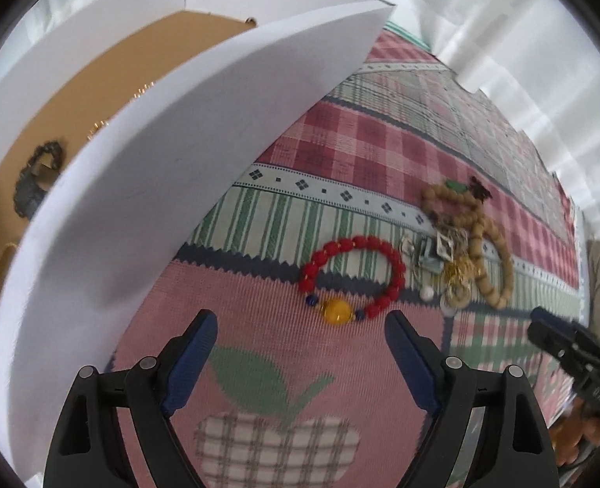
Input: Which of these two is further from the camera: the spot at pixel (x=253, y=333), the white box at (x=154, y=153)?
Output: The spot at pixel (x=253, y=333)
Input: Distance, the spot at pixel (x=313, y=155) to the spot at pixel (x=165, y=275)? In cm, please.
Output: Approximately 13.4cm
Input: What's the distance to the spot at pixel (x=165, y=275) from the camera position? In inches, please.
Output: Approximately 5.2in
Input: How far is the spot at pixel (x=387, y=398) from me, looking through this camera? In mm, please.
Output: Approximately 139mm
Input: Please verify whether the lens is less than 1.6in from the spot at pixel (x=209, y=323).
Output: No
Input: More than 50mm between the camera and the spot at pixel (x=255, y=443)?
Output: Yes
